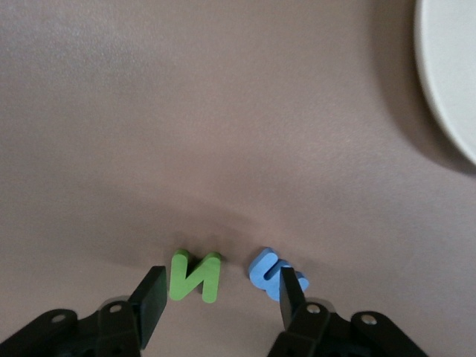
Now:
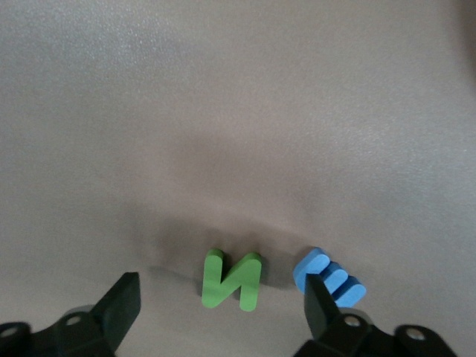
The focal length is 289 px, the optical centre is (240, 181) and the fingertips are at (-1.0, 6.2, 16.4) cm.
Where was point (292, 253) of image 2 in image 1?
[247, 253]
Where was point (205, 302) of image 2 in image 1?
[172, 295]
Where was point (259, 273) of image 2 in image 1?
[218, 269]
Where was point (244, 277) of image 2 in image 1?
[206, 272]
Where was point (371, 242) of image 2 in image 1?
[313, 242]
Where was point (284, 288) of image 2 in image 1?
[240, 283]
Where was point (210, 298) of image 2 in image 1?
[176, 292]
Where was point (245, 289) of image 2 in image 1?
[206, 283]
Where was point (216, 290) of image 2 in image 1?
[182, 284]
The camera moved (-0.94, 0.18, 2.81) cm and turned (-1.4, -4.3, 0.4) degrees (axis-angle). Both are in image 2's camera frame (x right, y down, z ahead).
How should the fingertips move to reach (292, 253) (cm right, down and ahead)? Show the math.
Match in image 1: (247, 253)
Lens distortion: small
Without the rotation = (247, 253) rotated by (1.4, 4.3, -0.4) degrees = (269, 246)
Shift in x = 269 - 292 = -23 px
Pixels from centre = 269 - 240 = 29 px
Depth = (focal length · move right - pixels from centre · move ahead) / shift = (289 · (-0.94) - 29 · 2.81) / (-23) = (-271.66 - 81.49) / (-23) = -353.15 / (-23) = 15.4 cm
Right of the camera = (x - centre x) · depth / focal length = (292 - 240) · 15.4 / 289 = 2.8 cm
Down from the camera = (y - centre y) · depth / focal length = (253 - 181) · 15.4 / 289 = 3.8 cm
Offset = (right, down, depth) - fingertips = (2.8, 3.8, 15.4) - (-1.0, 6.2, 16.4) = (3.8, -2.4, -1.0) cm
Would the fingertips close on that exact spot? no
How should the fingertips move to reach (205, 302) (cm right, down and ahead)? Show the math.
Match in image 1: (172, 295)
Lens distortion: small
Without the rotation = (172, 295) rotated by (1.4, 4.3, -0.4) degrees = (196, 286)
Shift in y = 286 - 302 = -16 px
Pixels from centre = 286 - 181 = 105 px
Depth = (focal length · move down - pixels from centre · move ahead) / shift = (289 · 0.18 - 105 · 2.81) / (-16) = (52.02 - 295.05) / (-16) = -243.03 / (-16) = 15.2 cm
Right of the camera = (x - centre x) · depth / focal length = (205 - 240) · 15.2 / 289 = -1.8 cm
Down from the camera = (y - centre y) · depth / focal length = (302 - 181) · 15.2 / 289 = 6.4 cm
Offset = (right, down, depth) - fingertips = (-1.8, 6.4, 15.2) - (-1.0, 6.2, 16.4) = (-0.8, 0.2, -1.2) cm
Would the fingertips close on that exact spot? yes
